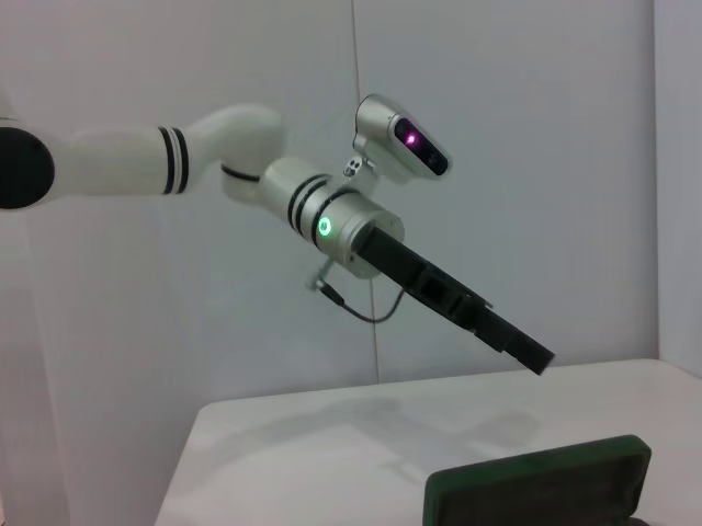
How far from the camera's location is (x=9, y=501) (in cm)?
157.1

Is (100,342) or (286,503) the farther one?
(100,342)

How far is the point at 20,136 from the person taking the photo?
1.409ft

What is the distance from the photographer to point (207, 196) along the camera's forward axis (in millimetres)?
773

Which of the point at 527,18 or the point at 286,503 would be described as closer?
the point at 286,503

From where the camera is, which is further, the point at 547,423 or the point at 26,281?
the point at 26,281

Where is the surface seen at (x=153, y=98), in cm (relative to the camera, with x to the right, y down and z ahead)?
(-22.9, -18.7, 74.7)

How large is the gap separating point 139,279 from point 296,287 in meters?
0.182

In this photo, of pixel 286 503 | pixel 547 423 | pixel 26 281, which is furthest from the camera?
pixel 26 281

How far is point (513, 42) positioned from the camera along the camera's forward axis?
2.583 feet

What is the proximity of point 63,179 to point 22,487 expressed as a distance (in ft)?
4.510

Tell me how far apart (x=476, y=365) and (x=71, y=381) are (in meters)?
0.494

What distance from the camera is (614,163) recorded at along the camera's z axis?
826 millimetres

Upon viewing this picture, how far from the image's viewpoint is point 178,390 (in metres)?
0.803

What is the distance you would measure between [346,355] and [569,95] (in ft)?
1.371

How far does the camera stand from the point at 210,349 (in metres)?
0.801

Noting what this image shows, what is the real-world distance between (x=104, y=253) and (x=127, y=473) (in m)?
0.271

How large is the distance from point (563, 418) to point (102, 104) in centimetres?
60.6

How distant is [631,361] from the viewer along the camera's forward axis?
0.869m

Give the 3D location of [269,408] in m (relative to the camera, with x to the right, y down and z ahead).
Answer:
(-0.104, 0.167, 0.777)

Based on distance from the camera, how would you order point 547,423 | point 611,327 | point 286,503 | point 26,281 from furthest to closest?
point 26,281 → point 611,327 → point 547,423 → point 286,503

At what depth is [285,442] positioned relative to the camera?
0.685m

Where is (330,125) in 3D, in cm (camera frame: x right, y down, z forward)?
(-3.3, -16.5, 78.2)
